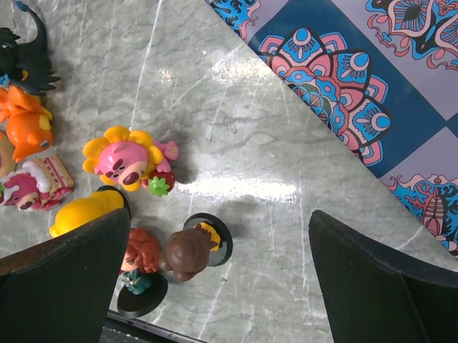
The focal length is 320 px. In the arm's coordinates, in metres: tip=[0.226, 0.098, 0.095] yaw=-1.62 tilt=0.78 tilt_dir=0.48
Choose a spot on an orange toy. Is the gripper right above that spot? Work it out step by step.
Orange toy: at (28, 126)
Going straight down, the gripper lands at: (276, 178)
Offset right in the picture ≈ -0.224 m
Offset up in the picture ≈ 0.033 m
Picture right, in the arm's axes = (cos(yaw), sin(yaw)) = (cos(-1.62), sin(-1.62)) = (-0.049, -0.999)
Picture up, in the arm's axes = (-sin(yaw), cos(yaw)) = (0.999, -0.049)
Move = offset right × picture right + offset up × picture up = -0.224 × (-0.049, -0.999) + 0.033 × (0.999, -0.049) = (0.044, 0.222) m
New position = tip + move = (0.226, 0.098) + (0.044, 0.222) = (0.270, 0.320) m
Distance to move = √(0.044² + 0.222²) = 0.226 m
Lined up (within 0.02 m)? 0.226 ≥ 0.02, so no
